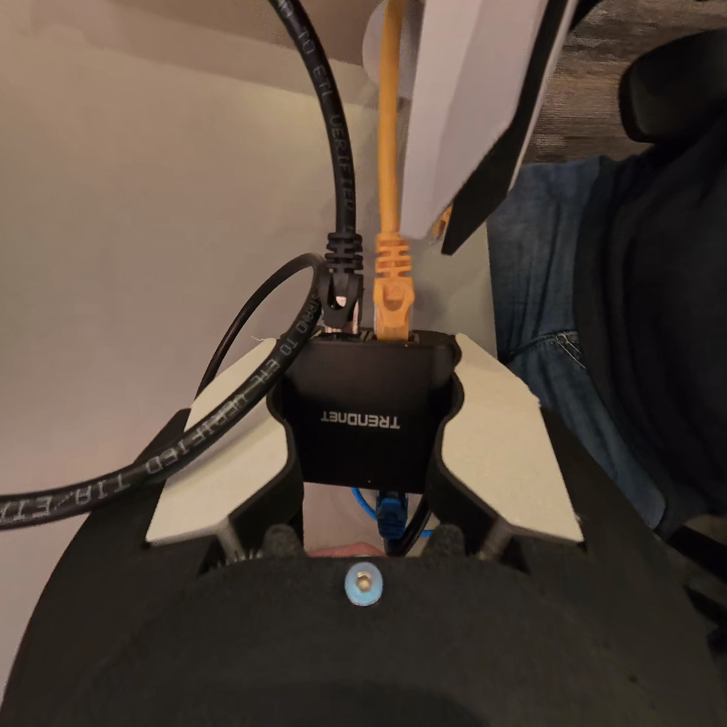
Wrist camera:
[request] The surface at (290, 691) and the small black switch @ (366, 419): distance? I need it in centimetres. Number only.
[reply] 6.4
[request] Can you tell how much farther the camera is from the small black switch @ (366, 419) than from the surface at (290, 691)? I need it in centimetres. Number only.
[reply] 5.9
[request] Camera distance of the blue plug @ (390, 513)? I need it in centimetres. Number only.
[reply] 10.8
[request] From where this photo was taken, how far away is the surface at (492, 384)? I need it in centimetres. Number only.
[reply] 9.6
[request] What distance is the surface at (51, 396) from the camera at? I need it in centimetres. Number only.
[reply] 25.1
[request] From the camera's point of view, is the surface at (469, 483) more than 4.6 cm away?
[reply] yep
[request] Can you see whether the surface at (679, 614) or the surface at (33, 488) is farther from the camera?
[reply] surface at (33, 488)
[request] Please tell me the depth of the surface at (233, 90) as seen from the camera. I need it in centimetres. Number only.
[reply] 26.5
